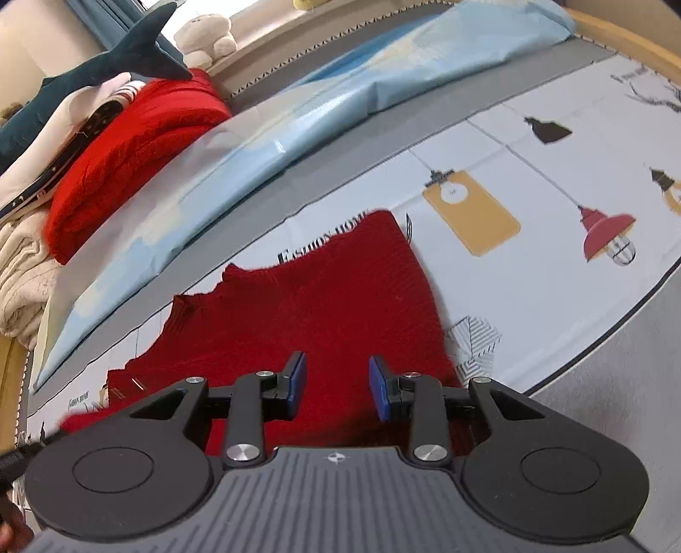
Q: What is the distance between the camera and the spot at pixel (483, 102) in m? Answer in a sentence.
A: The spot at pixel (483, 102) sits 0.370 meters from the camera.
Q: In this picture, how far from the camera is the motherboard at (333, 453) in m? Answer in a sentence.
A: This photo doesn't show any motherboard.
